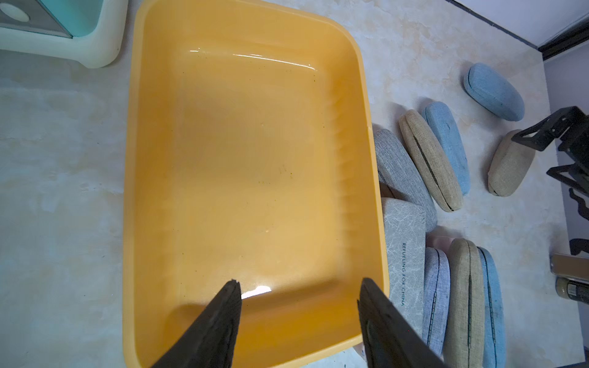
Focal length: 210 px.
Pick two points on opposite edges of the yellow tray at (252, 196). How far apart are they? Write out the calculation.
Actual span ≈ 24.7 cm
Opposite edges: (125, 184), (377, 184)
Span in the image = 377 - 125 = 252 px
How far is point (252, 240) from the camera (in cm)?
25.1
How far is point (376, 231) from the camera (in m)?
0.238
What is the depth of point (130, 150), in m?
0.169
